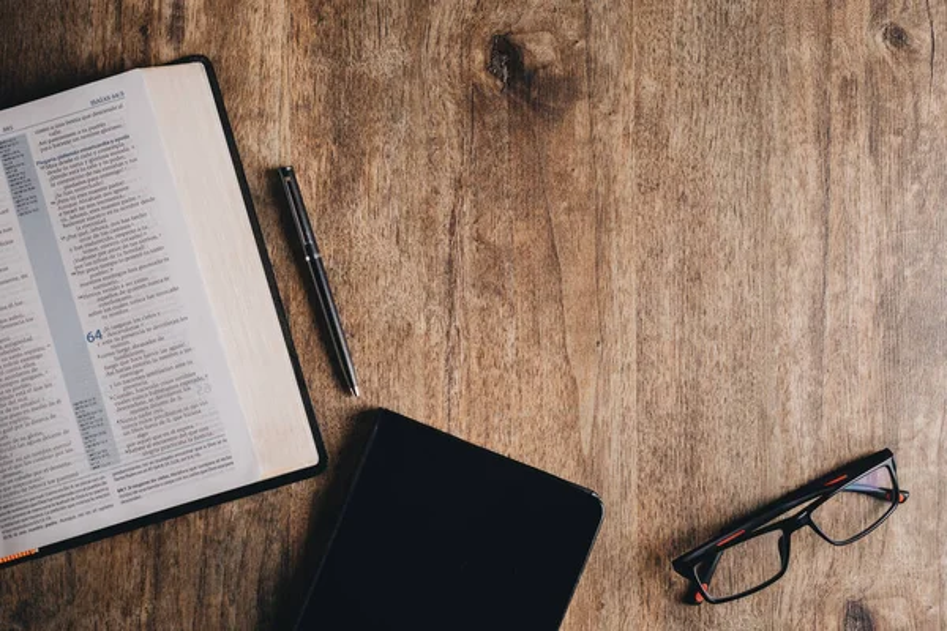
d(the eyeglasses at x=772, y=535, pixel x=14, y=3)	53.1cm
the pen clip at x=297, y=207 to the pen barrel at x=332, y=317 dist	6.5cm
the black pen at x=318, y=275 → the book page at x=231, y=265 length	4.8cm
distance camera to the black pen	71.5cm
3D distance between pixel x=679, y=431 and pixel x=654, y=516	5.2cm
